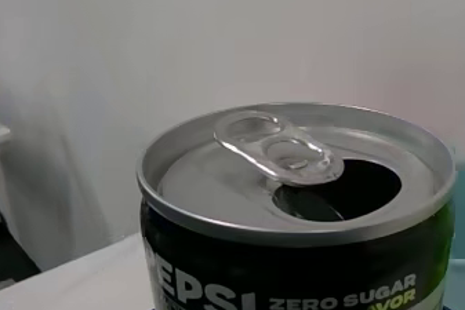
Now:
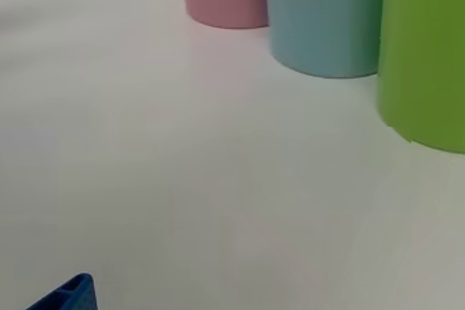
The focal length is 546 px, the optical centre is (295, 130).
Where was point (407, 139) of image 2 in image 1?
out of view
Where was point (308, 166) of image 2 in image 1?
out of view
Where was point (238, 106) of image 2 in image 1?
out of view
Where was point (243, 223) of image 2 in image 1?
out of view
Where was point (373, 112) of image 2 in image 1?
out of view
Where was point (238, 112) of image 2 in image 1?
out of view
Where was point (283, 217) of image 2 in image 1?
out of view
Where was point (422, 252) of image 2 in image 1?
out of view
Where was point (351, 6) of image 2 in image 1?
out of view
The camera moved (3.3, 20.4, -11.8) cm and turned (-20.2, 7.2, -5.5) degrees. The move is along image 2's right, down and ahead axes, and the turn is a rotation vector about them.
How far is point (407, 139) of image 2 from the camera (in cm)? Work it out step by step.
Match in image 1: out of view, so can't triangulate
Estimated depth ≈ 47.6 cm
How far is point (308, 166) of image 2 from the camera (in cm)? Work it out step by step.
Match in image 1: out of view, so can't triangulate
Estimated depth ≈ 44.4 cm
